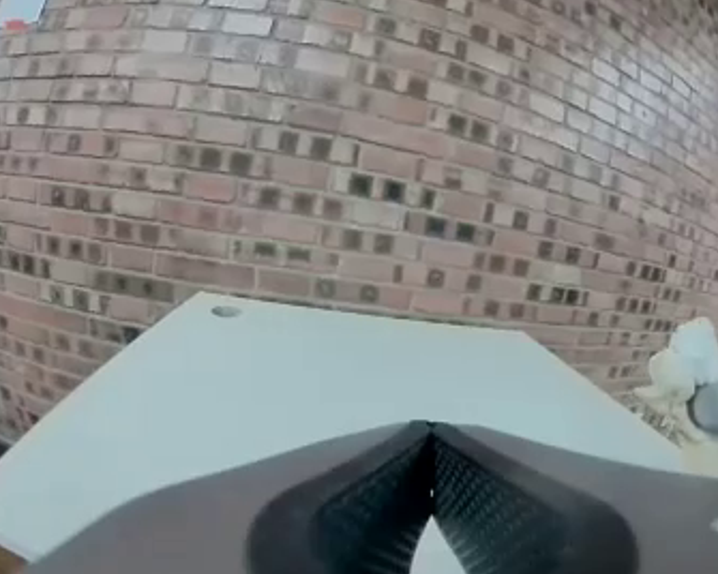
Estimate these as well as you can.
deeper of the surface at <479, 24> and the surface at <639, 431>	The surface at <479, 24>
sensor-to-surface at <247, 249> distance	700 mm
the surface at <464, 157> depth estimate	673 mm
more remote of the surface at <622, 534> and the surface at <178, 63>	The surface at <178, 63>
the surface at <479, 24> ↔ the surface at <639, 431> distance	907 mm
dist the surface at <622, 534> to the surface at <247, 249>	733 mm
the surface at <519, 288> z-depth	768 mm
